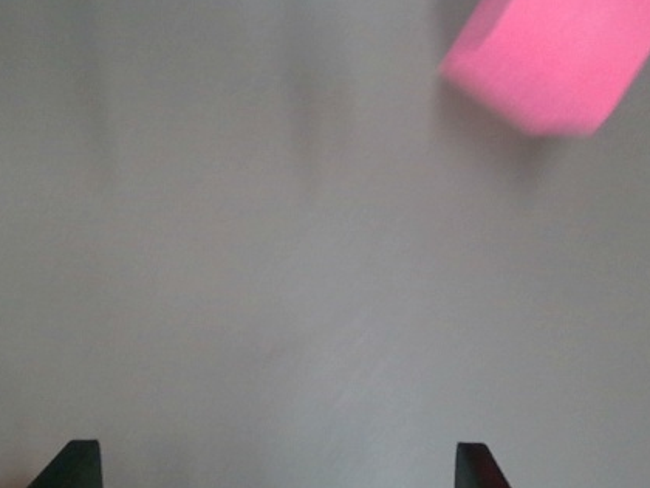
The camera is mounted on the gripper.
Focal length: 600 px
Q1. what is distance of the loose red block at [568, 16] to the camera
Measure in cm.
A1. 23.3 centimetres

Q2. Can you see whether the spot at [573, 56] or the spot at [437, 326] is farther from the camera?
A2. the spot at [437, 326]

Q3. Camera distance of the spot at [140, 54] in cm?
A3. 27.8 centimetres

Q4. I'd like the distance from the camera to the spot at [519, 155]. Measure in cm.
A4. 30.2 centimetres

Q5. What's the distance from my viewpoint to the spot at [314, 2] in cm?
A5. 28.0 centimetres

Q6. How far away does the spot at [513, 158] sit from the point where this was shot in cm?
A6. 30.2 centimetres

